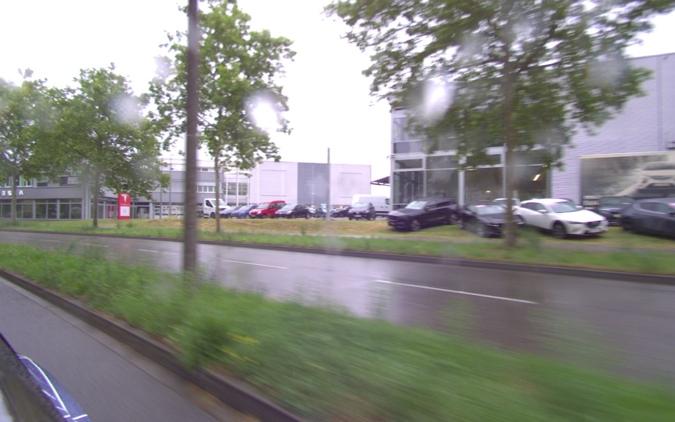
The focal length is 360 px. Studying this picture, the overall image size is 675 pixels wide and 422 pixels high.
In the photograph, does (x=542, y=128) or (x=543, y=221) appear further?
(x=543, y=221)

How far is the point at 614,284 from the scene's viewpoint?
7361mm

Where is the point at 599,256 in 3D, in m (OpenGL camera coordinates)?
(6.65, -1.13, -9.14)

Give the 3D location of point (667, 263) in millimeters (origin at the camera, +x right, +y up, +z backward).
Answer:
(6804, -1045, -7430)

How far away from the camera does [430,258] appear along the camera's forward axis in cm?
1025

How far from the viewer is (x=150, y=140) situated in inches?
1102

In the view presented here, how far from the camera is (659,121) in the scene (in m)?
20.8

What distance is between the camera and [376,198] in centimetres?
3870

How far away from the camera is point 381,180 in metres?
51.6

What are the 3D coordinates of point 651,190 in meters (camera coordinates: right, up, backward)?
(18.24, 1.15, -20.88)

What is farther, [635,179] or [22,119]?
[22,119]

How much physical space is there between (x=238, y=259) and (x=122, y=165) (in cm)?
2544

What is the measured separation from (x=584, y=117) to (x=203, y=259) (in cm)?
1409

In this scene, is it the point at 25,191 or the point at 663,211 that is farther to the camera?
the point at 25,191

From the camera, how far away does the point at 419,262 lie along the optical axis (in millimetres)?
10443

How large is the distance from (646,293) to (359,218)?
20156 millimetres

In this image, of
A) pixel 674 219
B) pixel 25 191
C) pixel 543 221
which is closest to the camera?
pixel 674 219

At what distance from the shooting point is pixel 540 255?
32.4ft

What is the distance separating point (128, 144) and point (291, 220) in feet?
44.3

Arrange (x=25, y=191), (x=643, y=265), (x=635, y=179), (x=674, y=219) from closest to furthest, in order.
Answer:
(x=643, y=265), (x=674, y=219), (x=635, y=179), (x=25, y=191)

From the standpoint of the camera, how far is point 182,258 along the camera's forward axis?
39.6 ft

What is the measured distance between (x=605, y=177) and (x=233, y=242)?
72.3 feet

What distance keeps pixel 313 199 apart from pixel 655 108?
50.3 m
